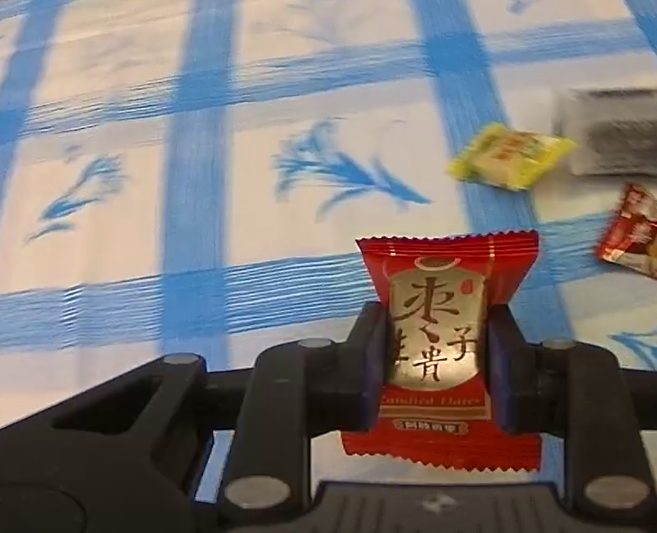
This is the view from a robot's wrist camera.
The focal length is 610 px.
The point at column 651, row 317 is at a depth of 8 inches.
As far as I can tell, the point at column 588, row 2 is 11 inches from the camera.
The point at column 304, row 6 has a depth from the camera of 12 inches.
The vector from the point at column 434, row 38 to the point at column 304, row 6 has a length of 3 inches.
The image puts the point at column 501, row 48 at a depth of 11 inches.
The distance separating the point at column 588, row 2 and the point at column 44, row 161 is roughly 11 inches.
